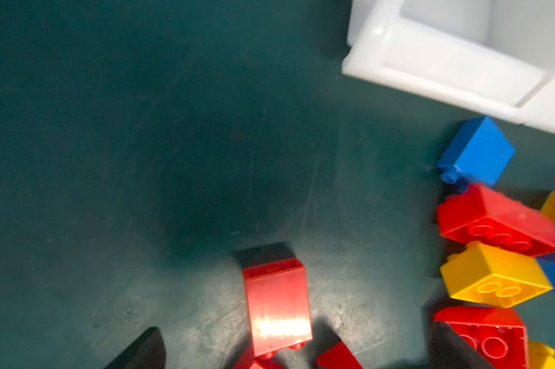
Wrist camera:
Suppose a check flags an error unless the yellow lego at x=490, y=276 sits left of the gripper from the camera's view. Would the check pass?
No
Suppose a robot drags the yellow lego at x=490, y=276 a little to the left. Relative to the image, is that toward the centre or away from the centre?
Toward the centre
